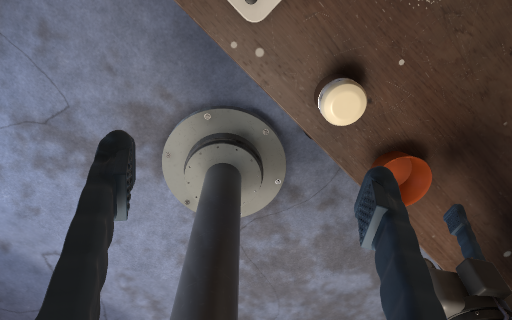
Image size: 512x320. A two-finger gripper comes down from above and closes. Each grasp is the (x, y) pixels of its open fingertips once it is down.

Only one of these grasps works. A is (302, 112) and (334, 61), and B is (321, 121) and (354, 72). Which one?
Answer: B

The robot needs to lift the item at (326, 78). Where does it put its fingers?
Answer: [[317, 120], [361, 75]]

